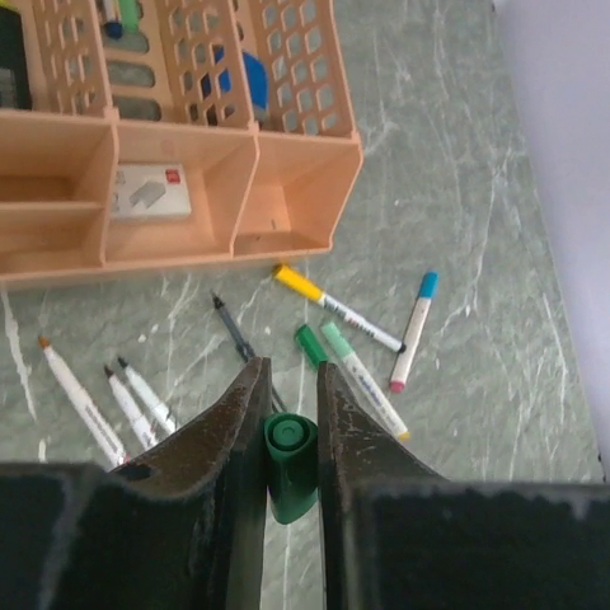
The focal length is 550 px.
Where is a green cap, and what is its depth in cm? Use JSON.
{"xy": [309, 343], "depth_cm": 41.0}
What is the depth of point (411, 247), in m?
0.51
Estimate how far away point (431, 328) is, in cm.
51.4
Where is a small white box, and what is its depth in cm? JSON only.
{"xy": [153, 196], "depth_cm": 31.2}
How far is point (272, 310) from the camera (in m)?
0.41
